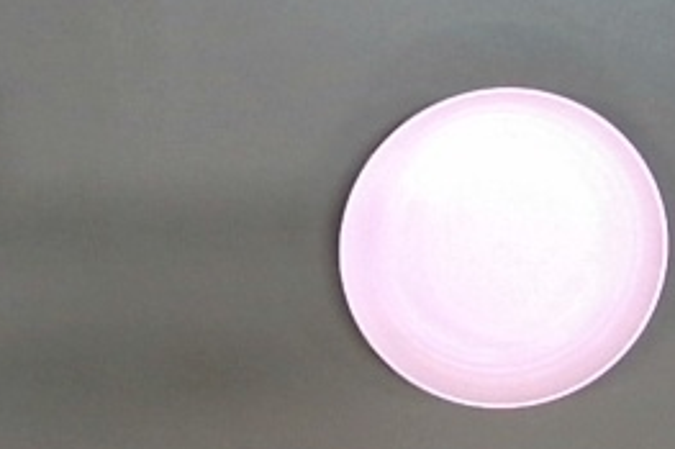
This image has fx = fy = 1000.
Q1. Hey, how wide's the pink plate at (501, 229)? A rough figure will do.
A1. 199 mm.

Q2. depth from camera for the pink plate at (501, 229)
A rough figure will do.
A2. 617 mm.

